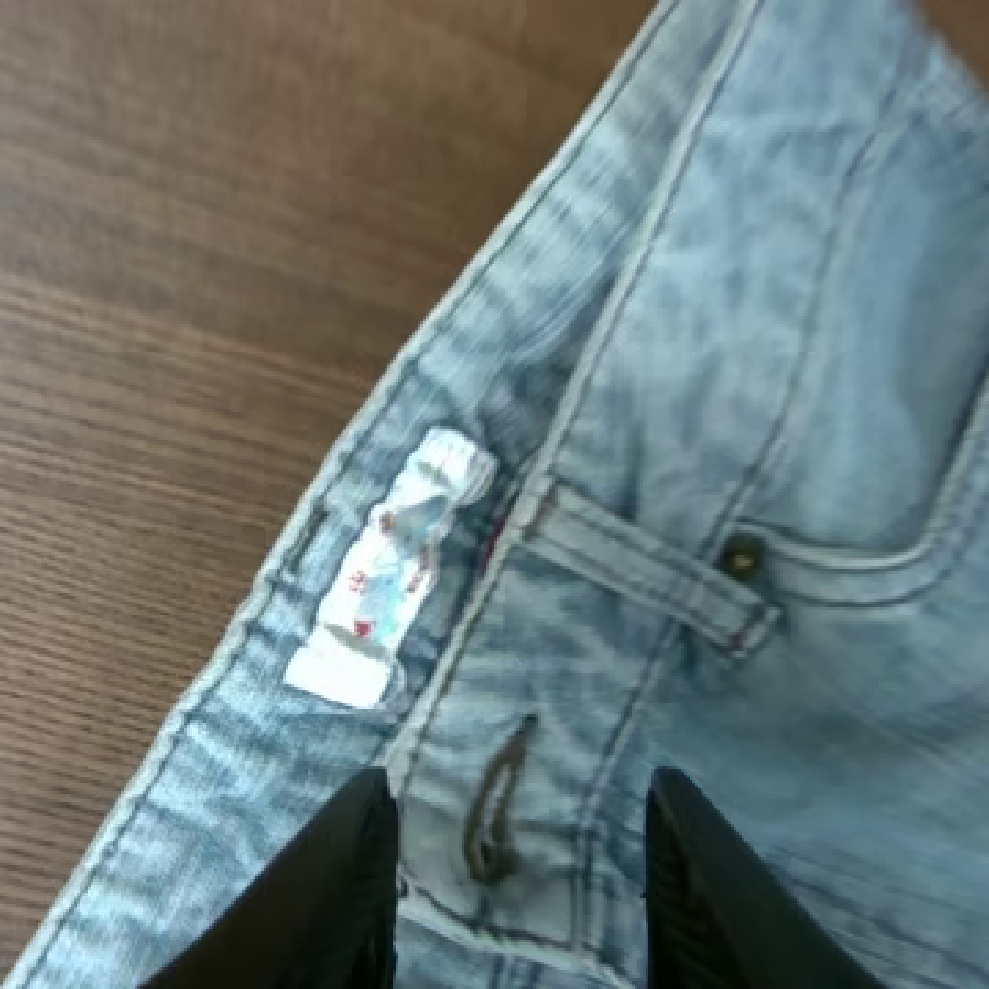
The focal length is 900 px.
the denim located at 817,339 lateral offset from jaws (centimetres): 6.0 right
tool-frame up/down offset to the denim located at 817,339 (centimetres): 2.1 up
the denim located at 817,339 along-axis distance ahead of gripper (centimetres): 10.7
